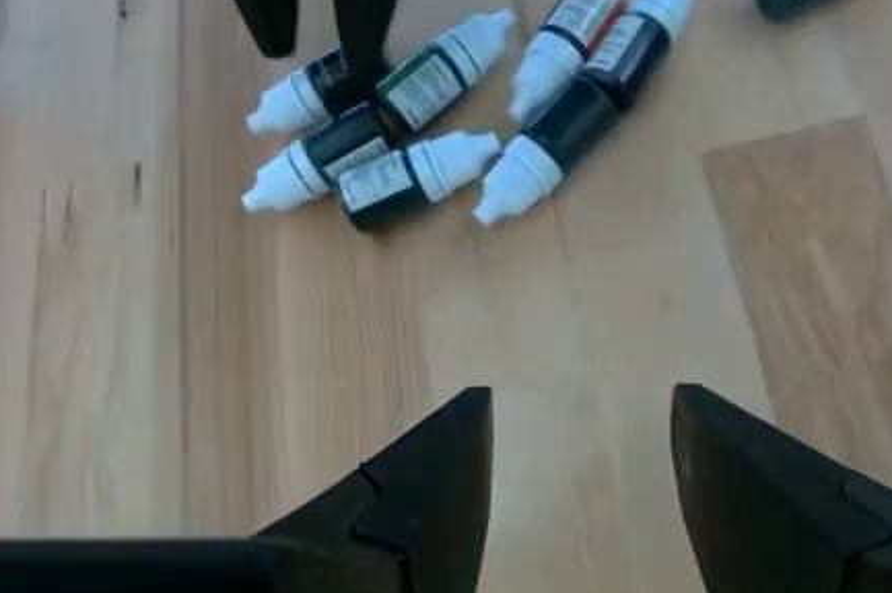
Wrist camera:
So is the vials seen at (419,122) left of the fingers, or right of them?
Left.
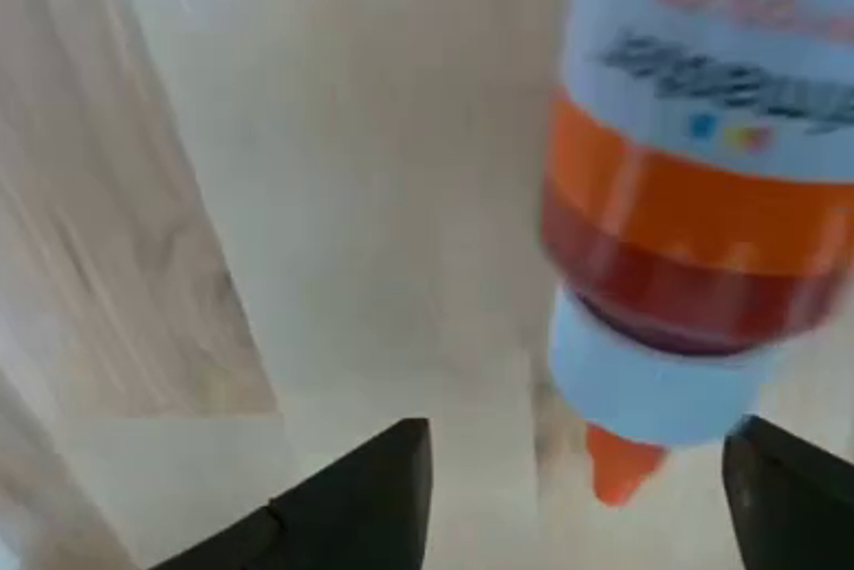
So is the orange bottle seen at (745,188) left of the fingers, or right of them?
Right.
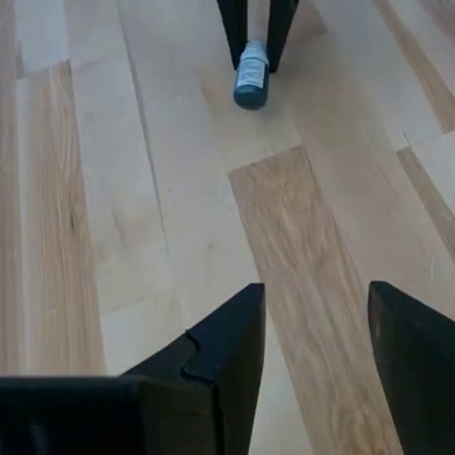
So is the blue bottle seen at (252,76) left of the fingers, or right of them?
Left.
